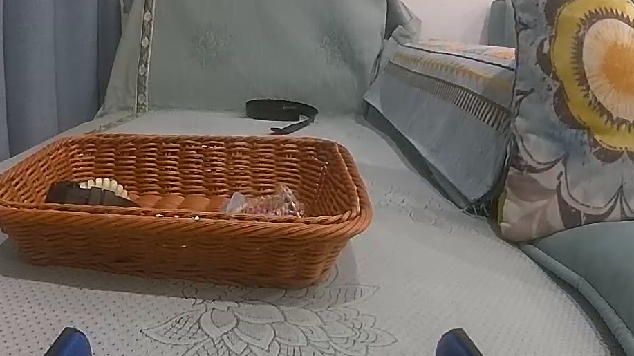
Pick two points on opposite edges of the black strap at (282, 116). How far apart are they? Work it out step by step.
Physical span ≈ 17.2 cm
Edges: (248, 116), (315, 116)
Span in the image = 315 - 248 = 67 px
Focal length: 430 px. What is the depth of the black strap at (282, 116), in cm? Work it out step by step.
Distance from the camera = focal length × physical span / span in the image = 430 × 17.2 / 67 = 110.4 cm
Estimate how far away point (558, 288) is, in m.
0.328
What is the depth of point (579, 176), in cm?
33.9
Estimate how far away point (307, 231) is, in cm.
24.1
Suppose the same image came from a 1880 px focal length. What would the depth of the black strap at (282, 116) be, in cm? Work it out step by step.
Distance from the camera = focal length × physical span / span in the image = 1880 × 17.2 / 67 = 482.6 cm
